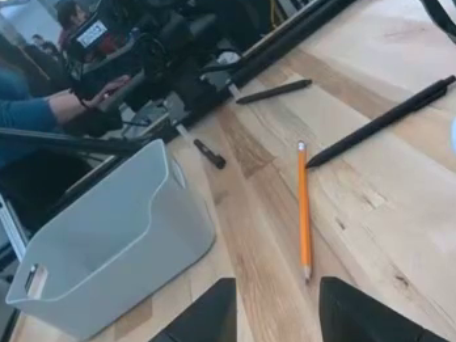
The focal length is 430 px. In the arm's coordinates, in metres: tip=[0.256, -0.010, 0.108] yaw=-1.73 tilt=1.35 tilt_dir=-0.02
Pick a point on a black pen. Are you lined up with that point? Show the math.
Black pen: at (435, 91)
Spot straight below the gripper: below the image
Gap right in the image ≈ 0.109 m
Gap up in the image ≈ 0.282 m
Image right, in the arm's axes = (cos(yaw), sin(yaw)) = (cos(-1.73), sin(-1.73)) = (-0.159, -0.987)
Image up, in the arm's axes = (-sin(yaw), cos(yaw)) = (0.987, -0.159)
Move = gap right × image right + gap up × image up = 0.109 × (-0.159, -0.987) + 0.282 × (0.987, -0.159) = (0.261, -0.152) m
New position = tip + move = (0.256, -0.010) + (0.261, -0.152) = (0.517, -0.162) m
Distance to move = √(0.261² + (-0.152)²) = 0.302 m
Lined up (within 0.02 m)? 0.302 ≥ 0.02, so no
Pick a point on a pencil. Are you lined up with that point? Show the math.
Pencil: at (302, 144)
Spot straight below the gripper: below the image
Gap right in the image ≈ -0.017 m
Gap up in the image ≈ 0.321 m
Image right, in the arm's axes = (cos(yaw), sin(yaw)) = (cos(-1.73), sin(-1.73)) = (-0.159, -0.987)
Image up, in the arm's axes = (-sin(yaw), cos(yaw)) = (0.987, -0.159)
Move = gap right × image right + gap up × image up = -0.017 × (-0.159, -0.987) + 0.321 × (0.987, -0.159) = (0.320, -0.034) m
New position = tip + move = (0.256, -0.010) + (0.320, -0.034) = (0.576, -0.044) m
Distance to move = √(0.320² + (-0.034)²) = 0.322 m
Lined up (within 0.02 m)? 0.322 ≥ 0.02, so no
